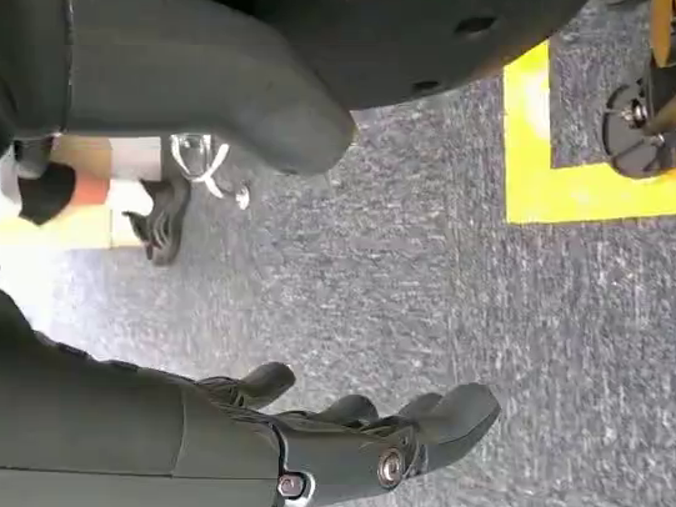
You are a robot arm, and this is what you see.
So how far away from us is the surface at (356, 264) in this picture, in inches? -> Around 35.2 inches.
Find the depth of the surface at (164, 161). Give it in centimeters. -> Close to 143.7 centimeters.
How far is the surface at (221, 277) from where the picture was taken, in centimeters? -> The depth is 123.7 centimeters.
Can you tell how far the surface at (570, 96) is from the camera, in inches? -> Its depth is about 24.3 inches.
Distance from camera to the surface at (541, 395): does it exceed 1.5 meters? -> No
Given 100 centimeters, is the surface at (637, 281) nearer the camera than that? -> Yes
